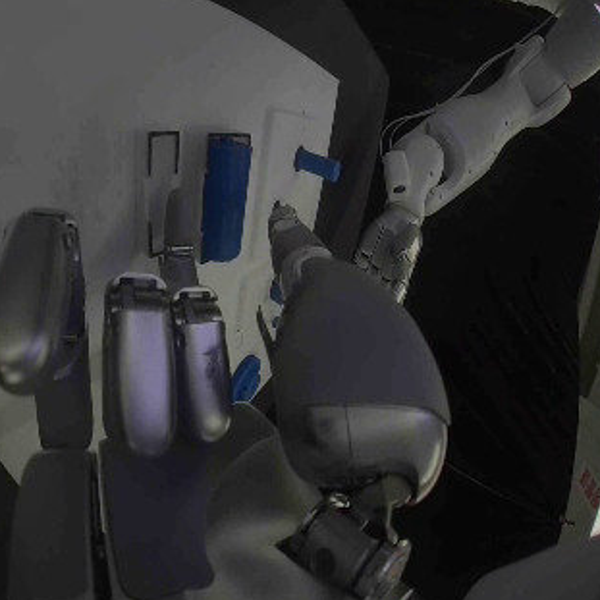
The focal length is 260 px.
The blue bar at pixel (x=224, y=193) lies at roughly fourteen centimetres from the camera.
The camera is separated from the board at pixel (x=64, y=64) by five centimetres.
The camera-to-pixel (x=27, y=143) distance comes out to five centimetres.
